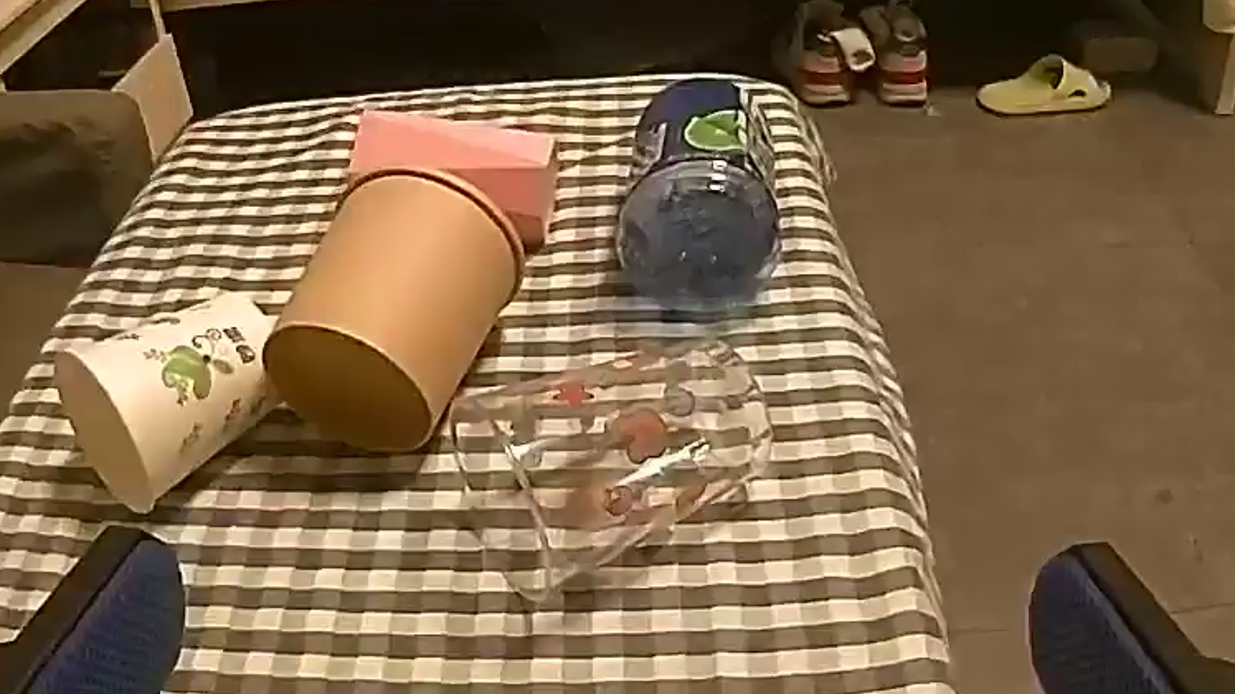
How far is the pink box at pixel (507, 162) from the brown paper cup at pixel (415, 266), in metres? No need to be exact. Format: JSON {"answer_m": 0.11}
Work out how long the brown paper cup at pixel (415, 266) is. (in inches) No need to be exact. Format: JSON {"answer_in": 4}
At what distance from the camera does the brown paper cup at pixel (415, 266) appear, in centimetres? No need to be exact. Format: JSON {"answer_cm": 38}
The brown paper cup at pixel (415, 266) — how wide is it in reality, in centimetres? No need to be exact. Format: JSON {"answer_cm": 7}
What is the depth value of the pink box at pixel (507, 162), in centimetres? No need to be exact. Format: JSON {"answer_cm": 48}
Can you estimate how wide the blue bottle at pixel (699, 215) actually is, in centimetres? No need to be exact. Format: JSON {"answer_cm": 6}
